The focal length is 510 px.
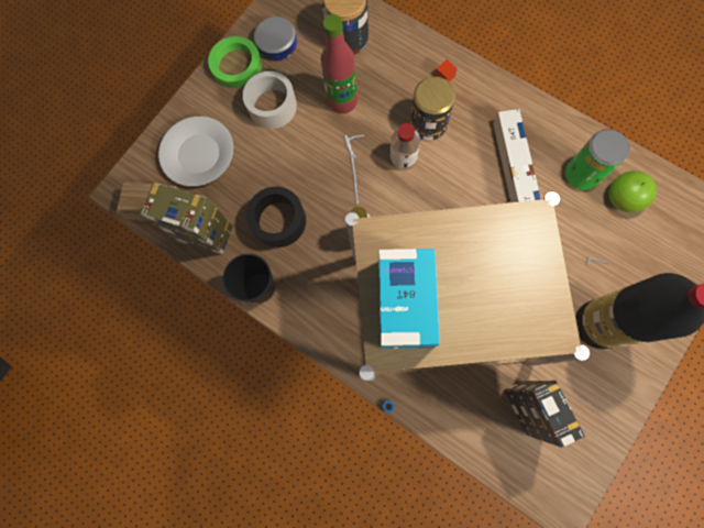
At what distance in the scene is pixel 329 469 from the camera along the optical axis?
1.599 meters

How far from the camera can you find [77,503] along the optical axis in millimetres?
1614

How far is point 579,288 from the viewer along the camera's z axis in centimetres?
92.7

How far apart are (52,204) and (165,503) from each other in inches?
43.99

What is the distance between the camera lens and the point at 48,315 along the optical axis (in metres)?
1.759

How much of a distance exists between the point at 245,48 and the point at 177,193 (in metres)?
0.407

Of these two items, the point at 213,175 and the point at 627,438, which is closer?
the point at 627,438

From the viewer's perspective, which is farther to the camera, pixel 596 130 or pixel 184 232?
pixel 596 130

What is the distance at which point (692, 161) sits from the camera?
69.56 inches

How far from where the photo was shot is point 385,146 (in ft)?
3.314

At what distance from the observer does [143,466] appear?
5.344 feet

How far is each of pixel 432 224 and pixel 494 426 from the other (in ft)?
1.293

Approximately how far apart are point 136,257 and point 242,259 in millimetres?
1066

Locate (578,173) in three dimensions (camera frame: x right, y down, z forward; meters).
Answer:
(0.409, -0.164, 0.925)

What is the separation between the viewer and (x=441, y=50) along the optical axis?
1053mm

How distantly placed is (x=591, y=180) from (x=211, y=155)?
28.36 inches

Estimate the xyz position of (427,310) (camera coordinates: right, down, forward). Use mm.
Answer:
(93, 58, 630)

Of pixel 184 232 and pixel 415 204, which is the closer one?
pixel 184 232

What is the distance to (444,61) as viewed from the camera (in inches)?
39.91

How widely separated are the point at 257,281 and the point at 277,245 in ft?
0.248

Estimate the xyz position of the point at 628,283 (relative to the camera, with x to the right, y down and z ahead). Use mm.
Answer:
(500, 35, 925)
